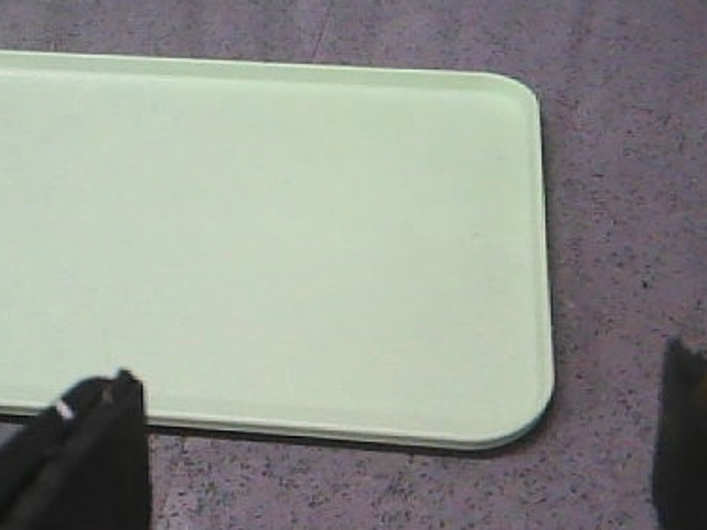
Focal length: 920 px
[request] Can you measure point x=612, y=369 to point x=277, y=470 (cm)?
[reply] Approximately 14.3 cm.
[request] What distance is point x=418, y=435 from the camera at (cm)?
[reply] Approximately 35.6 cm.
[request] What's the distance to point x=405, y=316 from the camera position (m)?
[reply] Approximately 0.410 m.
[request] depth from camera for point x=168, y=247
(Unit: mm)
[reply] Approximately 446 mm.
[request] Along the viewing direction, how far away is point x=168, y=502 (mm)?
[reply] Approximately 350 mm.
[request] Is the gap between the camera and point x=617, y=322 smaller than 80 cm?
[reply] Yes.
